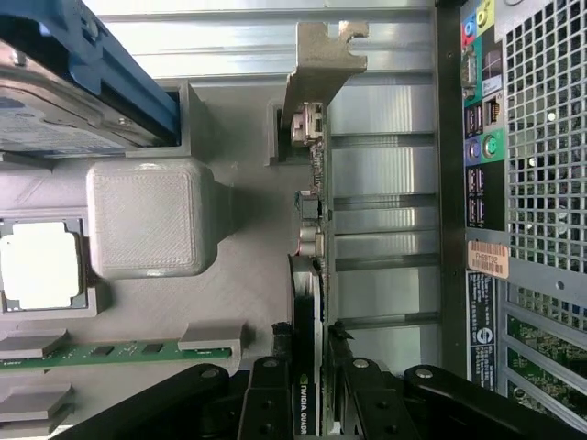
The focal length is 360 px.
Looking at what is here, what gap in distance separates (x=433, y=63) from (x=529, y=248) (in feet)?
0.425

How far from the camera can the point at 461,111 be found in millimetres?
220

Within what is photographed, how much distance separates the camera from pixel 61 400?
216 millimetres

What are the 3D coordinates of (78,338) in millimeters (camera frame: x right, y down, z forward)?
(-133, 71, 223)

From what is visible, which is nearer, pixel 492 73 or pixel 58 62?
pixel 58 62

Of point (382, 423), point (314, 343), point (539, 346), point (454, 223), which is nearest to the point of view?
point (382, 423)

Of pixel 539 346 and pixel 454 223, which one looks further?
pixel 454 223

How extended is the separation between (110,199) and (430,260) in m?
0.208

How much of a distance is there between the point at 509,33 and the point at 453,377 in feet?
0.556

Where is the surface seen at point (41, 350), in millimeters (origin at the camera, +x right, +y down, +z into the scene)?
(-139, 70, 198)

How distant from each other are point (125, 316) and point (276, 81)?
0.177 meters

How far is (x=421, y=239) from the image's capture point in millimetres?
240

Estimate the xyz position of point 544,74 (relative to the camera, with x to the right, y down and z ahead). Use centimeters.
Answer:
(11.0, -6.6, 15.6)

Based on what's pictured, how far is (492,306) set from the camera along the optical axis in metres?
0.227

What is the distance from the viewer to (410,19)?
0.759 feet

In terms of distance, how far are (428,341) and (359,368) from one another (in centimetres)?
16.2

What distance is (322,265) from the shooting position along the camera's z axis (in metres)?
0.148

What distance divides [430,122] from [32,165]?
0.794ft

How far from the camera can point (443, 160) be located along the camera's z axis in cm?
22.2

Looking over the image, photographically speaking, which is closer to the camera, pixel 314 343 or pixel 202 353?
pixel 314 343

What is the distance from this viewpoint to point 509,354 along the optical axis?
0.219m

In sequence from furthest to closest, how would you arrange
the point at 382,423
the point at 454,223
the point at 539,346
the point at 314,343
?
the point at 454,223
the point at 539,346
the point at 314,343
the point at 382,423

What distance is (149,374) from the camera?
0.742 feet
